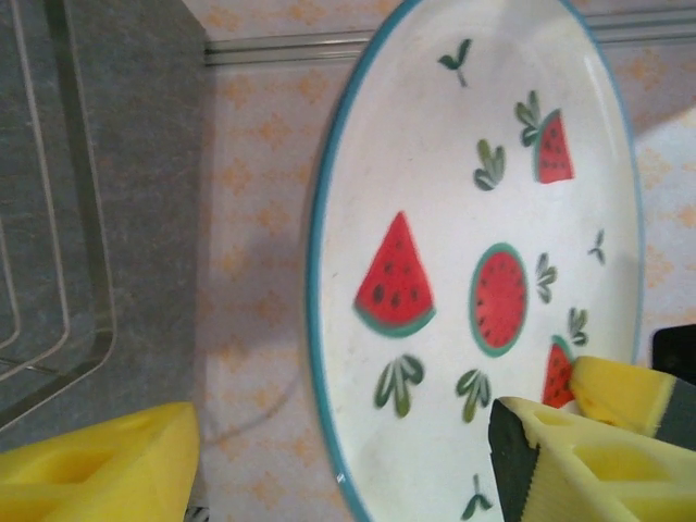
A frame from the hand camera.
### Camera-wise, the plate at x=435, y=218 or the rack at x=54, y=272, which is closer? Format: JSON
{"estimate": "plate"}

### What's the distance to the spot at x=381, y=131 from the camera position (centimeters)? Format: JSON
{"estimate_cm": 11.0}

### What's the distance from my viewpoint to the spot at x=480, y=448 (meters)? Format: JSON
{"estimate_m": 0.149}

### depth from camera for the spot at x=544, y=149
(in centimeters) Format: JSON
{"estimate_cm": 16.9}

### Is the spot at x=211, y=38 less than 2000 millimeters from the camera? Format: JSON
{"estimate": true}

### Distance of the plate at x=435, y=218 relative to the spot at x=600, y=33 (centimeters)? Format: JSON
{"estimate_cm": 65.8}

